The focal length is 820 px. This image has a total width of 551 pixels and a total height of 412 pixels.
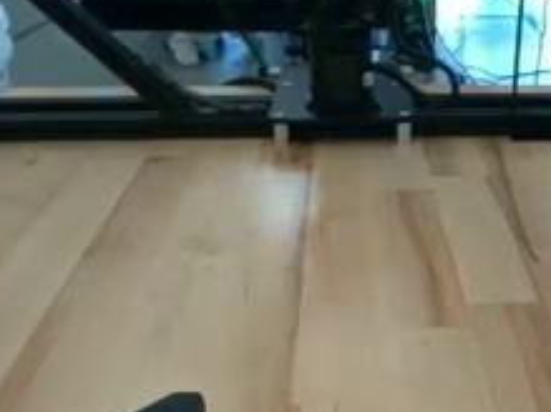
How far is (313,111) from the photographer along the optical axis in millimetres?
751

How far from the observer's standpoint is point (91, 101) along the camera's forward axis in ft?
2.65

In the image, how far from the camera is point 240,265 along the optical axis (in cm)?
53.1

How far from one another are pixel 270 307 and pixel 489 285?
5.27 inches

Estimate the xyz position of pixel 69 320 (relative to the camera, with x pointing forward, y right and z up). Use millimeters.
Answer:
(481, -113, -66)

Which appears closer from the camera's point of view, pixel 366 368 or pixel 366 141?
pixel 366 368

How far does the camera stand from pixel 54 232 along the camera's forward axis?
1.937ft

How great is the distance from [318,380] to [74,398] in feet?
0.39

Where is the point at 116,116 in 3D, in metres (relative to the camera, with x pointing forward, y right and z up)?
(0.768, -0.136, 0.077)

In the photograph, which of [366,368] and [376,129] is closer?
[366,368]

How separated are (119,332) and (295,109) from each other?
34.2 cm

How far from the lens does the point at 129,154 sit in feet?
2.40

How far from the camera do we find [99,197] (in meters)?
0.64

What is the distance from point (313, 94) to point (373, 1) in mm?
100

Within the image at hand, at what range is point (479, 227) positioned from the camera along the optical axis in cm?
56.4

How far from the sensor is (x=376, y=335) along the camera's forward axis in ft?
1.45

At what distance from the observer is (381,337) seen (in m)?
0.44

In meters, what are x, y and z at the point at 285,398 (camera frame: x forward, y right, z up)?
(0.397, 0.006, -0.094)

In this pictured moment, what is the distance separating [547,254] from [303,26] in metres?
0.33

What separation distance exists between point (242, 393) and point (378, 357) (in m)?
0.07

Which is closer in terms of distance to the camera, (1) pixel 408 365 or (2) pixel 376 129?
(1) pixel 408 365
